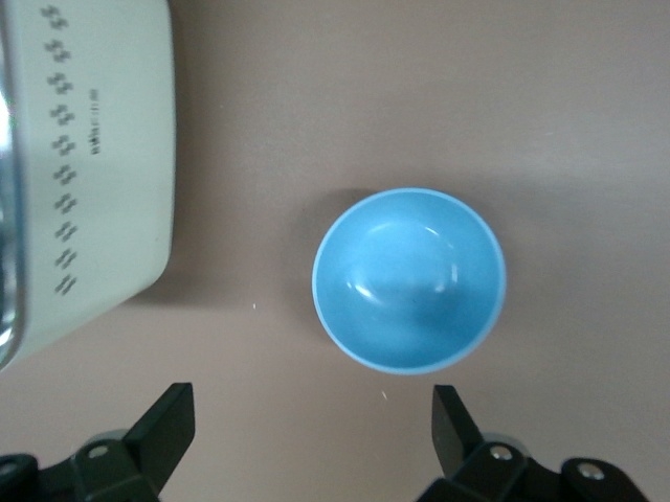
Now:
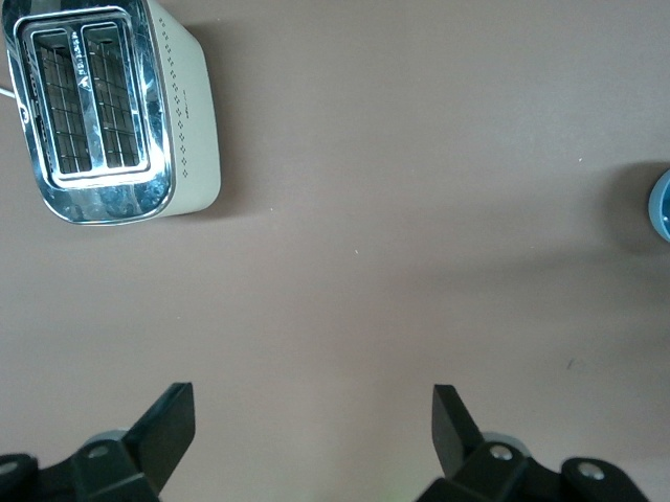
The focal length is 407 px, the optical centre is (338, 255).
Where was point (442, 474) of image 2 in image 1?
on the gripper
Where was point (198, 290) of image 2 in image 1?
[111, 412]
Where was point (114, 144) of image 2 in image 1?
out of view
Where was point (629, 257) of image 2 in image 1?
out of view
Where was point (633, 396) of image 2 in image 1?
out of view
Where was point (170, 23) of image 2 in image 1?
out of view
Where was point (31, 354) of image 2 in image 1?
out of view
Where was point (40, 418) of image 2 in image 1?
out of view
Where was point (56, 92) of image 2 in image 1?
out of view
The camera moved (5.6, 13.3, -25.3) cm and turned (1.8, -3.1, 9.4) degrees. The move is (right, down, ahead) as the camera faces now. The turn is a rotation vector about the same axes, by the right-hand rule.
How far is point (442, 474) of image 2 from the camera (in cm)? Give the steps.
Match in image 1: it moves with the camera, so can't triangulate
Estimated depth: about 66.4 cm
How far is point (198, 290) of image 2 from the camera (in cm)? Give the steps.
Match in image 1: (111, 412)
Lens distortion: small
Corrected for the turn = (111, 412) rotated by (-1.8, 3.1, -9.4) degrees = (165, 455)
Parallax in y = 455 - 290 = 165 px
Pixels from centre = 455 - 255 = 200 px
Depth = (focal length * move down - pixels from centre * move ahead) / parallax = (407 * 13.3 - 200 * (-25.3)) / 165 = (5413.1 - (-5060)) / 165 = 10473.1 / 165 = 63.5 cm
